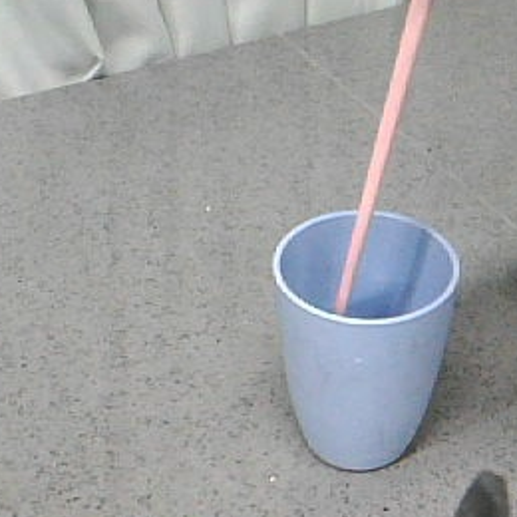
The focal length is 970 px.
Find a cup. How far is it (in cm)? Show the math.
Location: (364, 350)
Opposite edges: (283, 342), (446, 342)
Size in the image = 446 − 283 = 163 px
Real size ≈ 6.8 cm
Depth = focal length × real size / size in the image = 970 × 6.8 / 163 = 40.5 cm
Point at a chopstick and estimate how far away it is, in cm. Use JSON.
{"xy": [390, 122], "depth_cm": 35.1}
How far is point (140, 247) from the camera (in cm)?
59.5
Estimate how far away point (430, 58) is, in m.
0.778
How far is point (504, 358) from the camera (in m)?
0.521
